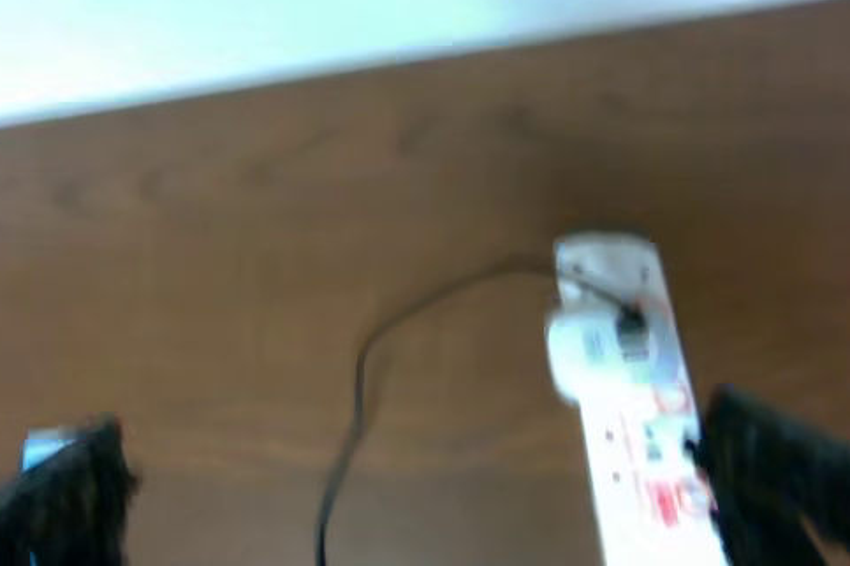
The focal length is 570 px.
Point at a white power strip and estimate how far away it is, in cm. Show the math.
Location: (620, 375)
Edges: (581, 416), (690, 389)
Span in the image = sqrt((690 - 581)^2 + (416 - 389)^2) = 112 px
Real span: about 6.5 cm
Depth = focal length * real span / span in the image = 570 * 6.5 / 112 = 33.1 cm
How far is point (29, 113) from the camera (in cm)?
59.4
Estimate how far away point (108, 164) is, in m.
0.544
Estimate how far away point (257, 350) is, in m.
0.429
